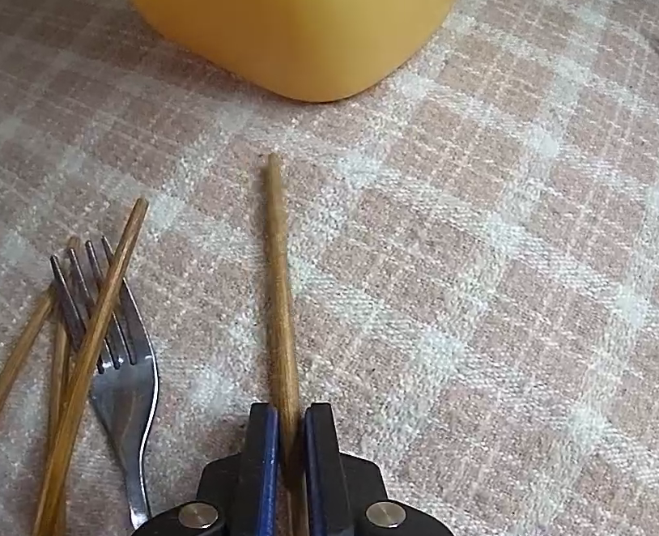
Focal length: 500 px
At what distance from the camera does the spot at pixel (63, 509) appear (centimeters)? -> 12.4 cm.
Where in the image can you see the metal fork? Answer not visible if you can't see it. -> (119, 367)
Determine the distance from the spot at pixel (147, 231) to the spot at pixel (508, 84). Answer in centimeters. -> 13.3 cm.
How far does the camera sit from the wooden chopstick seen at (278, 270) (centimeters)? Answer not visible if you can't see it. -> 14.3 cm.
